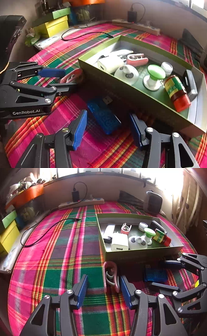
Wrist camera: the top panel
Q: Camera-to-green open box near column 122, row 91 range?
A: 5.0 inches
Q: Please give distance of point column 57, row 111 from the green open box near column 122, row 91.
A: 4.1 inches
Q: depth of the red-lidded jar near column 177, row 92
A: 4.2 inches
Q: So how far is the red-lidded jar near column 177, row 92 from point column 82, row 121?
A: 5.4 inches
Q: Estimate how far from the lens point column 147, row 51 is.
A: 8.0 inches
Q: what depth is point column 143, row 42 at
A: 7.7 inches
Q: Which sits further from the lens, point column 82, row 121 or point column 106, row 103?
A: point column 106, row 103
Q: does the camera sit more than 2 inches from point column 122, row 92
A: yes
